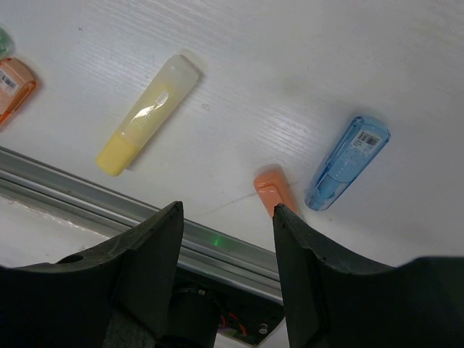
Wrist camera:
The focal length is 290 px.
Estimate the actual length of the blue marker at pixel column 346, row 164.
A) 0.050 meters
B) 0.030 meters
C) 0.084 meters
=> C)
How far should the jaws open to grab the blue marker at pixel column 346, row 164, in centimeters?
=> 2.5 centimeters
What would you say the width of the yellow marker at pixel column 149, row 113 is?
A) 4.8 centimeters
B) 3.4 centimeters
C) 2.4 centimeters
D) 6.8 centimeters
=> C)
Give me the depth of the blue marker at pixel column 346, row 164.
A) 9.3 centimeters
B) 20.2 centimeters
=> B)
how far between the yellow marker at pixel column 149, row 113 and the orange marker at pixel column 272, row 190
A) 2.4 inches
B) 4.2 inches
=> B)
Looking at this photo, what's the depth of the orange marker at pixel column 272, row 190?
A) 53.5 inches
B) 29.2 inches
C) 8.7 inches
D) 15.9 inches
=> C)
